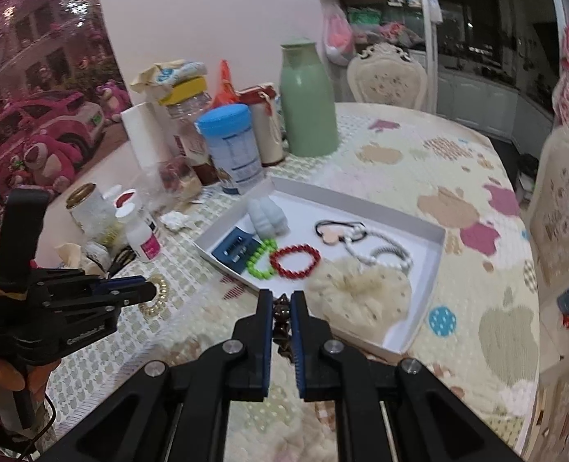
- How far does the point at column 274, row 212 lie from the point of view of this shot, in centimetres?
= 39.1
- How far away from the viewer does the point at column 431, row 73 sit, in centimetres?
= 116.0
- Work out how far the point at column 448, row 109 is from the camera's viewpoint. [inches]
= 92.2
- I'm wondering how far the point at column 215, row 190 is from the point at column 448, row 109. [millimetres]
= 3156
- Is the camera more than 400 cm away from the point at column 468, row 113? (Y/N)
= N
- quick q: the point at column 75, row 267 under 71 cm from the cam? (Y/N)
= Y
